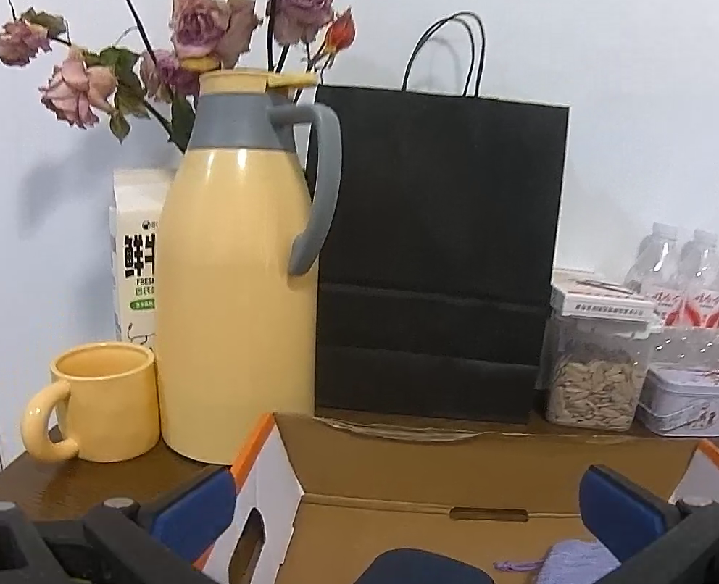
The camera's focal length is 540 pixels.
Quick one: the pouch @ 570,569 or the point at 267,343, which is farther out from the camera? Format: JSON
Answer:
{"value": "point at 267,343"}
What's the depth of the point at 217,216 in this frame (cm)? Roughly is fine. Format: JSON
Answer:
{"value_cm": 39}
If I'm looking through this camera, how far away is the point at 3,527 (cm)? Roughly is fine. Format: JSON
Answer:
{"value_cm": 7}
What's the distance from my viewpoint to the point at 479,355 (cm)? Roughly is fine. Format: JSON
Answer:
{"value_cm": 53}
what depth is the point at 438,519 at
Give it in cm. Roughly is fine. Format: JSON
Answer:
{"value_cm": 36}
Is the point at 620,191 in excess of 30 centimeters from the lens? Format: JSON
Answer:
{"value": true}
